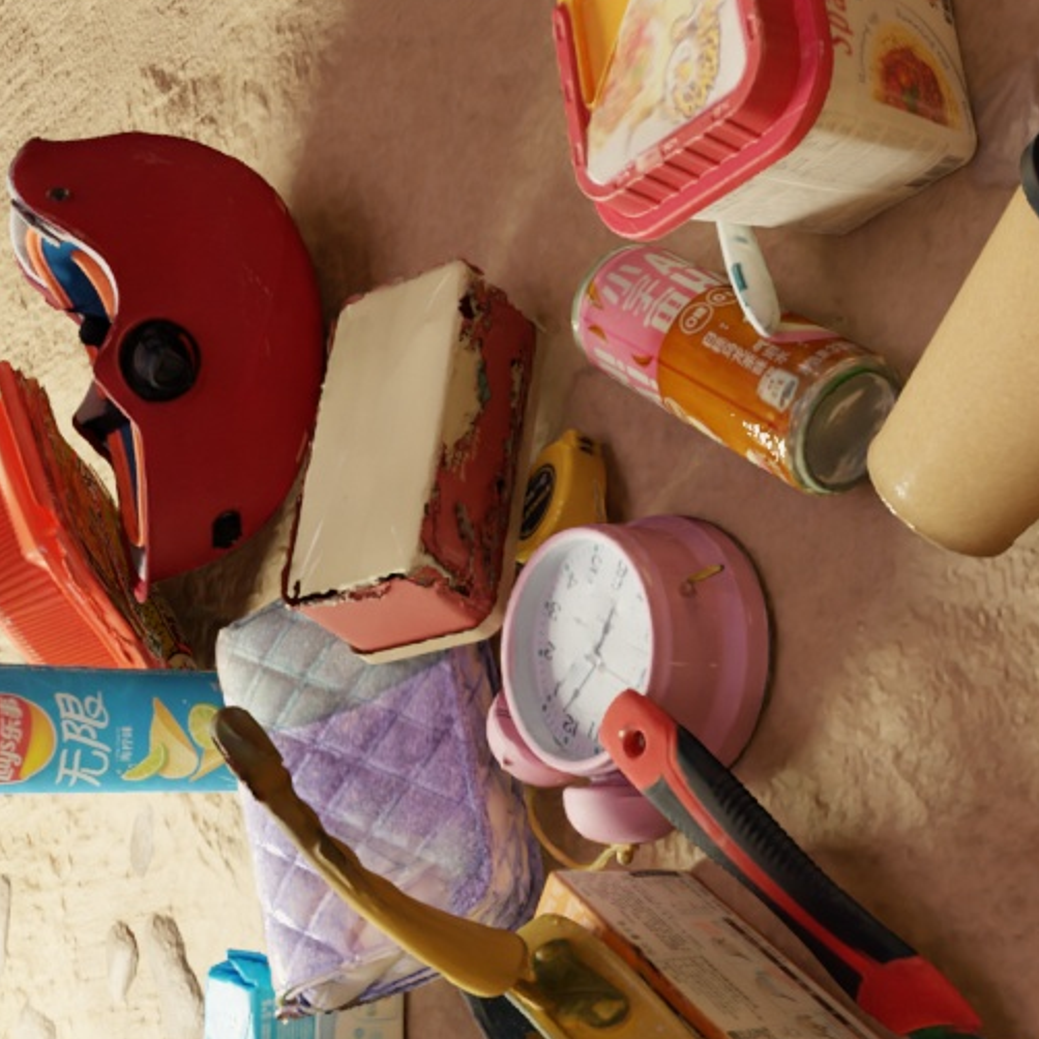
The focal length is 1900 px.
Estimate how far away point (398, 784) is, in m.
0.846
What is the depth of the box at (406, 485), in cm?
84.1
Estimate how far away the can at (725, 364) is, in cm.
74.6
